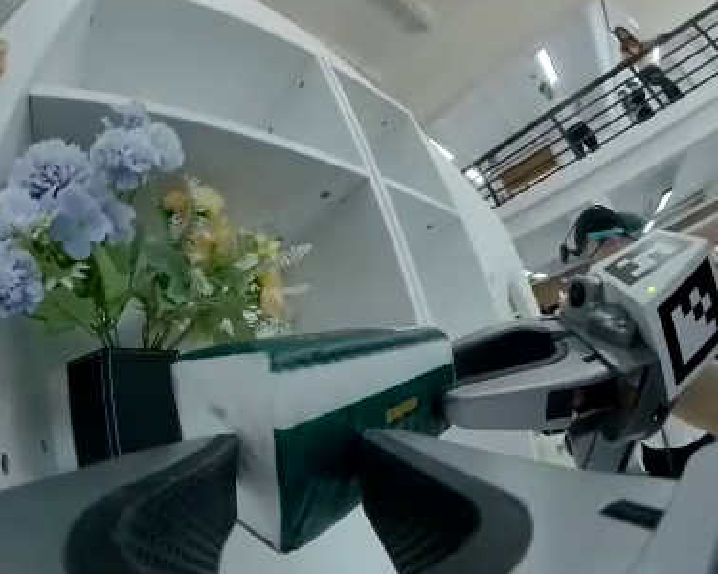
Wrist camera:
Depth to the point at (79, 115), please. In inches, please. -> Around 5.9 inches.
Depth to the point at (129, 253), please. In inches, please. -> Around 6.8 inches.
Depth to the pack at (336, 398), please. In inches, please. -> Around 3.7 inches.
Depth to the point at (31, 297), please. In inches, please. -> Around 3.9 inches.
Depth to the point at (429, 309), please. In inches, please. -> Around 25.7 inches.
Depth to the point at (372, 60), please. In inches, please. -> Around 191.9 inches.
